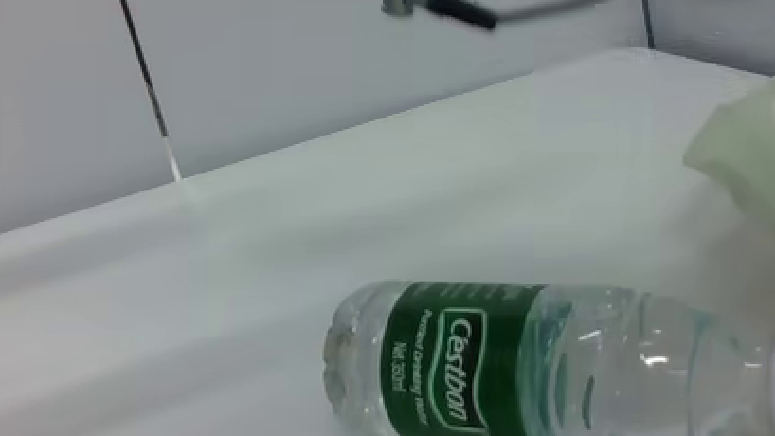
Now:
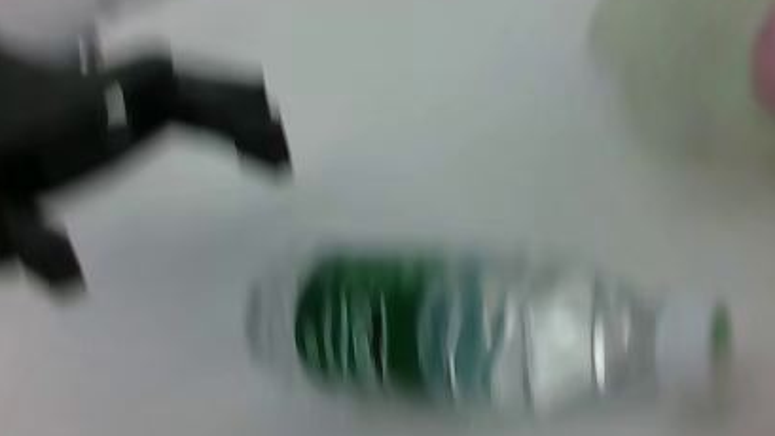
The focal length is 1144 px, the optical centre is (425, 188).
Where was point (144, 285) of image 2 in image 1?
[192, 361]
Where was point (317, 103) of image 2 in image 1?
[383, 246]
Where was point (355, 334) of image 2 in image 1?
[451, 343]
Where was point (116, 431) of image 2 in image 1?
out of view
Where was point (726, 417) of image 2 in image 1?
out of view
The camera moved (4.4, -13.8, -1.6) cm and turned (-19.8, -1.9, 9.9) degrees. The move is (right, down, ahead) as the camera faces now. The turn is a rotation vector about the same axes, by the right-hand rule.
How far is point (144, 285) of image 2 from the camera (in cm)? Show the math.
Match in image 1: (192, 361)
Lens distortion: small
Without the rotation = (192, 361) rotated by (19.8, 1.9, -9.9) degrees = (230, -2)
Disparity in y = -2 − 285 = -287 px
Pixels from centre = -2 − 188 = -190 px
Depth = (focal length × move down − pixels from centre × move ahead) / disparity = (1144 × (-13.8) − (-190) × (-1.6)) / (-287) = (-15787.2 − 304) / (-287) = -16091.2 / (-287) = 56.1 cm
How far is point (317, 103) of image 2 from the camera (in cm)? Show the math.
Match in image 1: (383, 246)
Lens distortion: small
Without the rotation = (383, 246) rotated by (19.8, 1.9, -9.9) degrees = (396, -154)
Disparity in y = -154 − 103 = -257 px
Pixels from centre = -154 − 188 = -342 px
Depth = (focal length × move down − pixels from centre × move ahead) / disparity = (1144 × (-13.8) − (-342) × (-1.6)) / (-257) = (-15787.2 − 547.2) / (-257) = -16334.4 / (-257) = 63.6 cm
